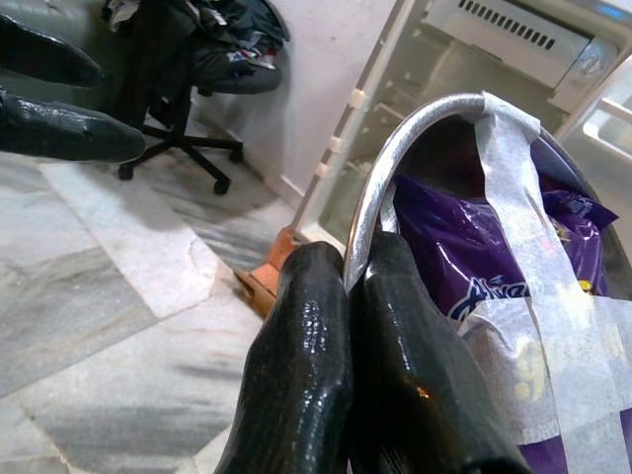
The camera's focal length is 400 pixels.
Input: I'm trying to figure out if the surface at (282, 233) or the purple snack packet @ (464, 267) is closer to the camera. Which?
Output: purple snack packet @ (464, 267)
Input: I'm trying to figure out if the round steel bowl @ (395, 163) or the surface at (117, 227) is closer to the camera. Which?
Output: round steel bowl @ (395, 163)
Input: I'm trying to figure out if the surface at (467, 200) or the surface at (56, 351) is closer to the camera. Which?
Output: surface at (467, 200)
Input: I'm trying to figure out if the surface at (610, 236) or the surface at (294, 233) is closer to the camera. Which?
Output: surface at (610, 236)
Input: Give me the range from the camera to the surface at (578, 437). In cm, please. Round it. Digits only.
Output: 11
Input: Estimate the true distance between the round steel bowl @ (395, 163) and the purple snack packet @ (464, 267). In cm, please. Round it. Digits only.
Output: 4
